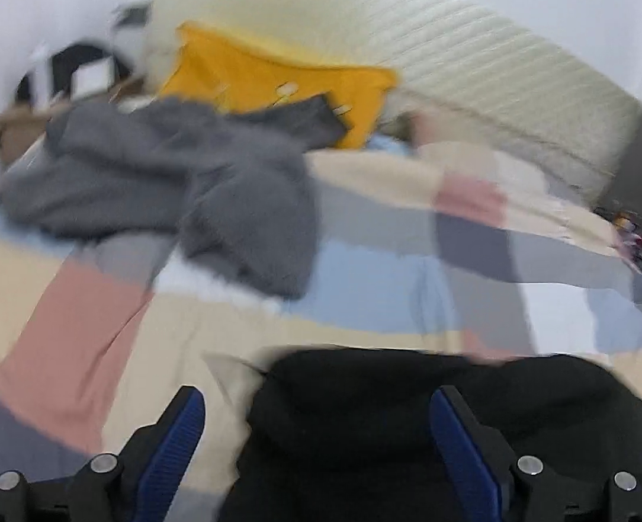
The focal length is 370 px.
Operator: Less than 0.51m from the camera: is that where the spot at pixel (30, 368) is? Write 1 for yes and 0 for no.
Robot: 1
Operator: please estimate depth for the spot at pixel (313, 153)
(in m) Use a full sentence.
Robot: Measured from the camera, the spot at pixel (313, 153) is 0.731m away.
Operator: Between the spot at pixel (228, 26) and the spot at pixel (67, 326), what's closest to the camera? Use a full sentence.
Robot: Between the spot at pixel (67, 326) and the spot at pixel (228, 26), the nearer to the camera turns out to be the spot at pixel (67, 326).
